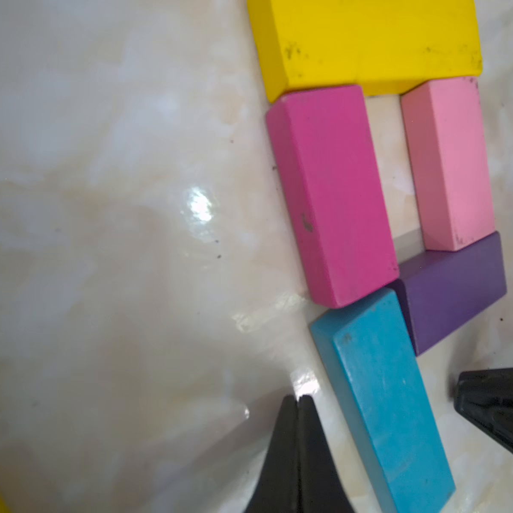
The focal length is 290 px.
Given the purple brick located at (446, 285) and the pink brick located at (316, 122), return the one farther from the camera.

Between the purple brick located at (446, 285) and the pink brick located at (316, 122), the one lying at greater depth is the purple brick.

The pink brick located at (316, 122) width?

The pink brick located at (316, 122) is roughly 3.1 cm across.

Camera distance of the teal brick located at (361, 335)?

In this image, the depth of the teal brick located at (361, 335) is roughly 9.1 cm.

